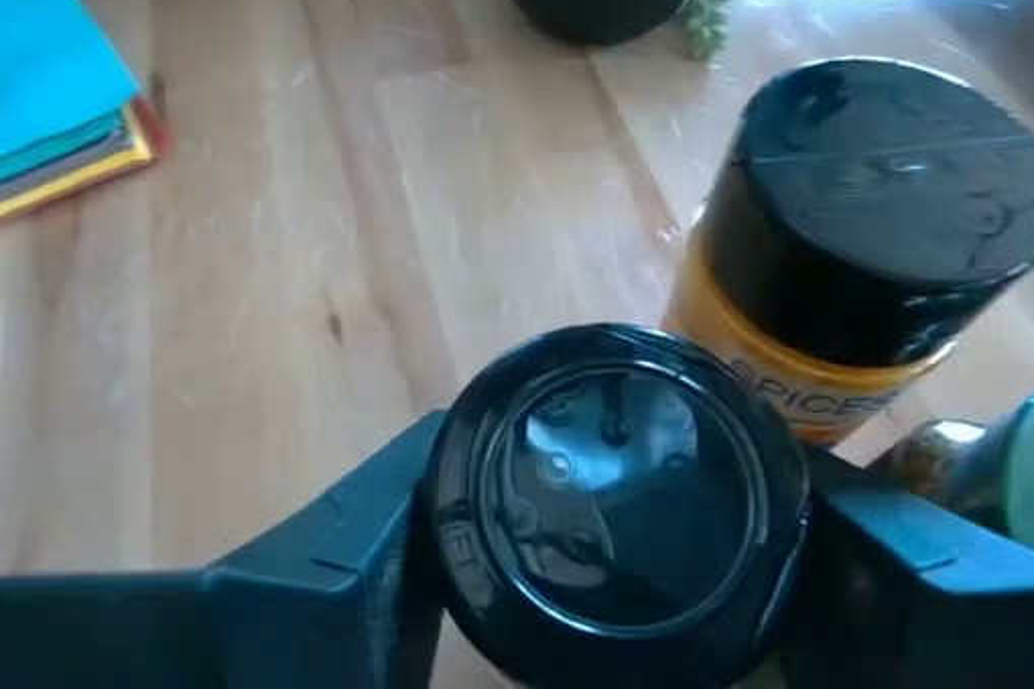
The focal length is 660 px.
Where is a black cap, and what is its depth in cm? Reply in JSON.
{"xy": [882, 214], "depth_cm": 8.5}
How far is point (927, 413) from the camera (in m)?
0.190
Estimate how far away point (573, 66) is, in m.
0.267
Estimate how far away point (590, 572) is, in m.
0.071
